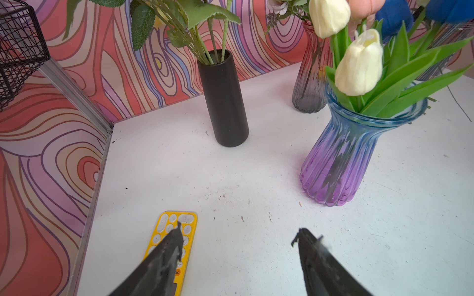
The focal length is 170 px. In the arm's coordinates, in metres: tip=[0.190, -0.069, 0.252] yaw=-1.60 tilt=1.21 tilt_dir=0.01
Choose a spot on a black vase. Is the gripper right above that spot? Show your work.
Black vase: at (219, 79)
Spot straight below the gripper: (253, 282)
Gap right in the image ≈ -0.039 m
Gap up in the image ≈ 0.279 m
Image right, in the arm's axes = (cos(yaw), sin(yaw)) = (cos(-1.60), sin(-1.60)) = (-0.029, -1.000)
Image up, in the arm's axes = (-sin(yaw), cos(yaw)) = (1.000, -0.029)
Move = gap right · image right + gap up · image up = -0.039 · (-0.029, -1.000) + 0.279 · (1.000, -0.029) = (0.280, 0.031) m
Target = tip + move = (0.190, -0.069) + (0.280, 0.031) = (0.470, -0.038) m
Distance to move = √(0.280² + 0.031²) = 0.282 m
Lined up (within 0.02 m)? 0.282 ≥ 0.02, so no
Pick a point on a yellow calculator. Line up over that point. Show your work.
Yellow calculator: at (170, 217)
Spot straight below the gripper: (253, 282)
Gap right in the image ≈ -0.171 m
Gap up in the image ≈ 0.105 m
Image right, in the arm's axes = (cos(yaw), sin(yaw)) = (cos(-1.60), sin(-1.60)) = (-0.029, -1.000)
Image up, in the arm's axes = (-sin(yaw), cos(yaw)) = (1.000, -0.029)
Move = gap right · image right + gap up · image up = -0.171 · (-0.029, -1.000) + 0.105 · (1.000, -0.029) = (0.110, 0.168) m
Target = tip + move = (0.190, -0.069) + (0.110, 0.168) = (0.300, 0.099) m
Distance to move = √(0.110² + 0.168²) = 0.201 m
Lined up to begin with (within 0.02 m)? 0.201 ≥ 0.02, so no
